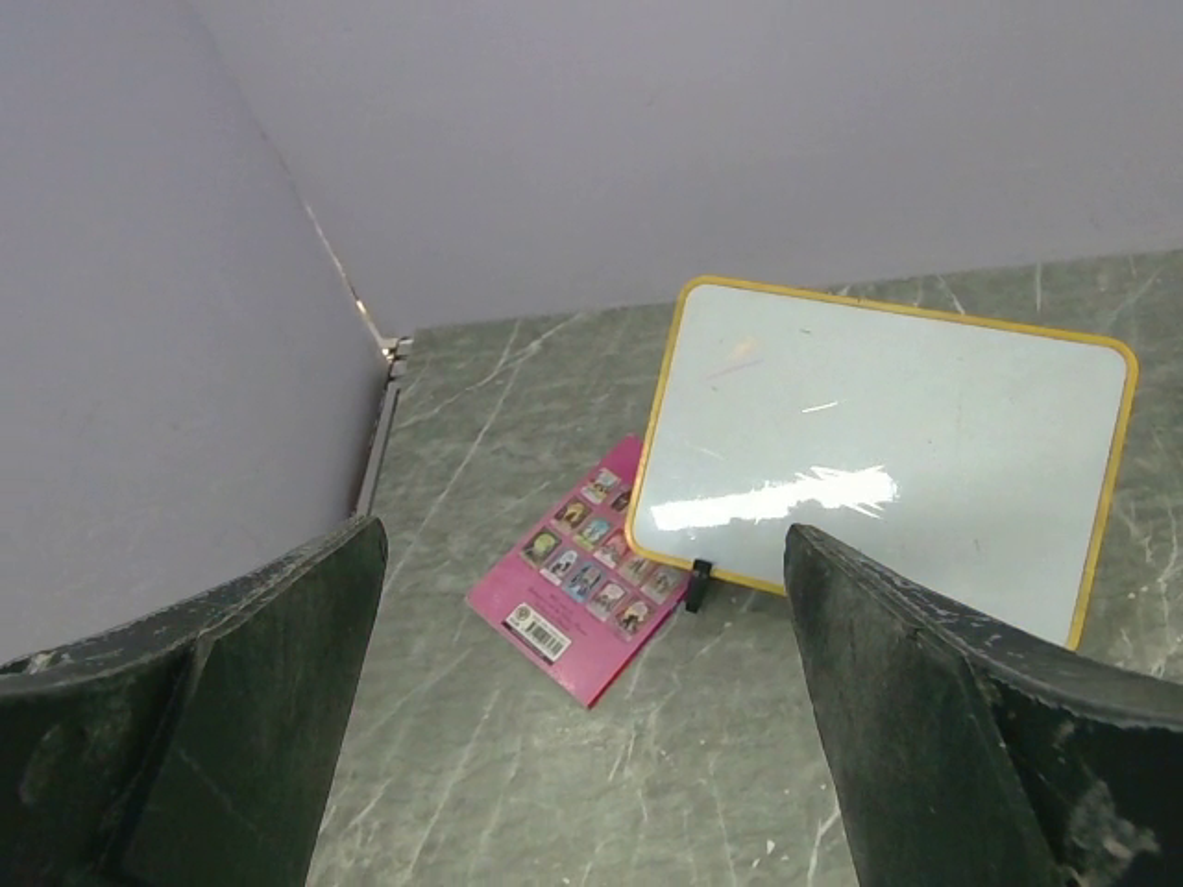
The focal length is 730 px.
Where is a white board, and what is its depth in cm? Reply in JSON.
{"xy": [947, 442], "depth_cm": 47.6}
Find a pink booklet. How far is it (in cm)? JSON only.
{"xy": [573, 599], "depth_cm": 54.5}
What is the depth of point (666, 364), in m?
0.534
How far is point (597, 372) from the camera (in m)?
0.691
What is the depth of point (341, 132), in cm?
59.4
